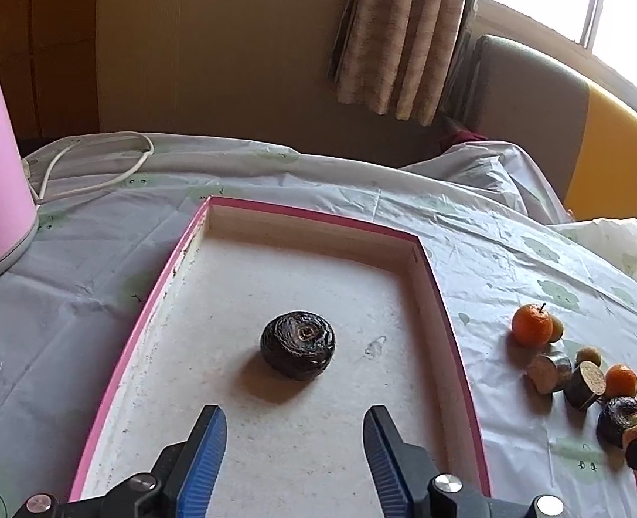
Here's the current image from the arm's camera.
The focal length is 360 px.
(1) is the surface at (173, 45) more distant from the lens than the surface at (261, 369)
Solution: yes
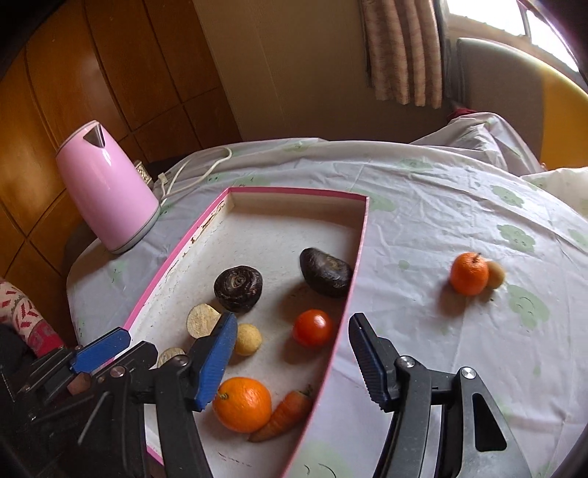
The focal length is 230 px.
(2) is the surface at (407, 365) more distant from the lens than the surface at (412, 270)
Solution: no
